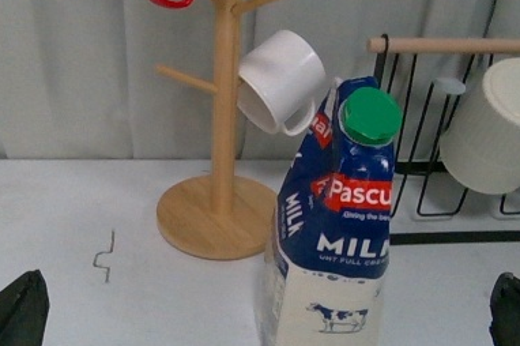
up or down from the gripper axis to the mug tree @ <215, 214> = Down.
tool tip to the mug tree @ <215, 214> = 421mm.
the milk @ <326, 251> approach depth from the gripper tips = 161mm.
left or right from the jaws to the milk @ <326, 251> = Right.
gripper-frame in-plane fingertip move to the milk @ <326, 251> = 57mm right, 126mm down.
